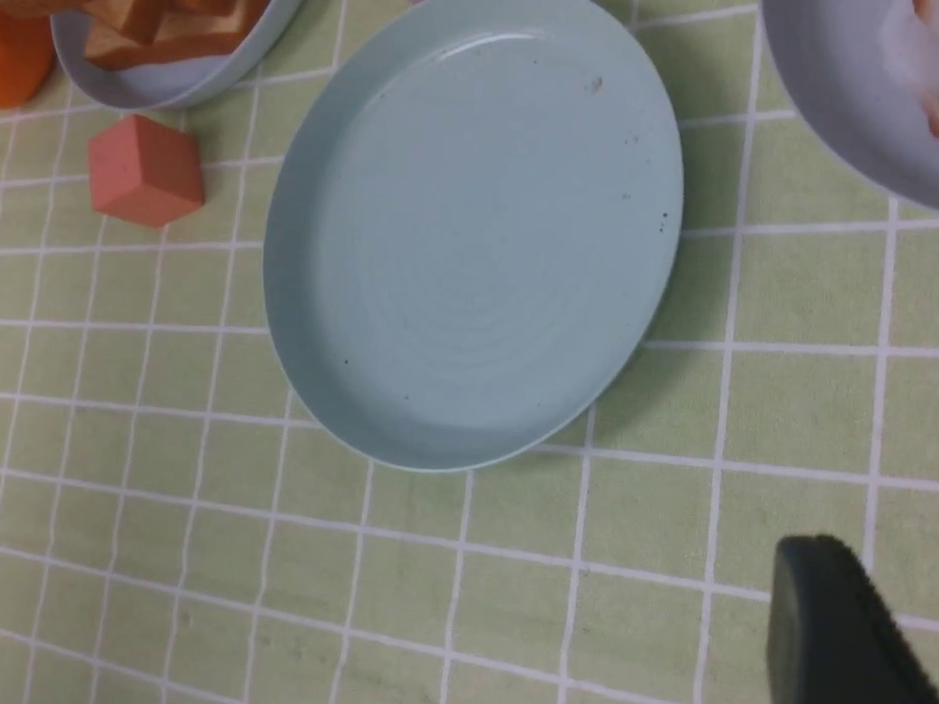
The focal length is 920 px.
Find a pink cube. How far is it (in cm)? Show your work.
Pixel: (145, 174)
Endpoints: (142, 117), (149, 226)
Size in the image = √((149 - 142)² + (226 - 117)²) = 109 px
Physical size ≈ 5.2 cm
Depth = focal length × physical size / size in the image = 920 × 5.2 / 109 = 43.9 cm
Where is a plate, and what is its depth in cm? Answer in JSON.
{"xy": [476, 217], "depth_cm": 36.4}
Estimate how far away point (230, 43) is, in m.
0.438
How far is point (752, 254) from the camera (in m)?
0.308
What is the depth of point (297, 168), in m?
0.396
